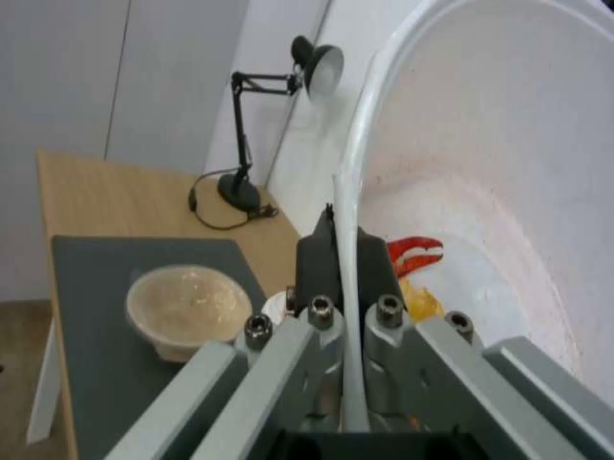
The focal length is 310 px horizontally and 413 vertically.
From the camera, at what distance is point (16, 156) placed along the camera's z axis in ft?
3.410

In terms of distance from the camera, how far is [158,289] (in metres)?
0.547

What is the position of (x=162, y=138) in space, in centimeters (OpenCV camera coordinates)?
(-60.2, -28.1, 128.4)

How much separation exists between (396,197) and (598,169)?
117mm

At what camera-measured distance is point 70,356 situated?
0.472m

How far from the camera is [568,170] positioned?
0.189m

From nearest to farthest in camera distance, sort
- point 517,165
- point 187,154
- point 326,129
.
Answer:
point 517,165
point 326,129
point 187,154

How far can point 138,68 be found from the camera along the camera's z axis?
3.684ft

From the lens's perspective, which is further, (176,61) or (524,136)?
(176,61)

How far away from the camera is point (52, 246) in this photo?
56.9 cm

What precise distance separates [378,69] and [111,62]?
1245 millimetres

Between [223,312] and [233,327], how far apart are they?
0.038m

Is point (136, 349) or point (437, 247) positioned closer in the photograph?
point (437, 247)

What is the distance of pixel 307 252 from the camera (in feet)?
0.400

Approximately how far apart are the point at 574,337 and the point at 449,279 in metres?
0.083

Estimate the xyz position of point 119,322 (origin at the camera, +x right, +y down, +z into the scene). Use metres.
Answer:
(-0.331, 0.124, 0.543)

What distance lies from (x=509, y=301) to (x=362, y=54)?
31.84 inches

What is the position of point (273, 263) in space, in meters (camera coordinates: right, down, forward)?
(-0.097, 0.074, 0.876)

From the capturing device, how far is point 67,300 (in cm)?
52.3

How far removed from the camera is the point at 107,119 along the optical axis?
3.746 feet

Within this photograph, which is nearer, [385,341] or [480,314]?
[385,341]

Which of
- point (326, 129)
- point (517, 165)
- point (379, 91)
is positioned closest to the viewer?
point (379, 91)

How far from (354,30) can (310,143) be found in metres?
0.289
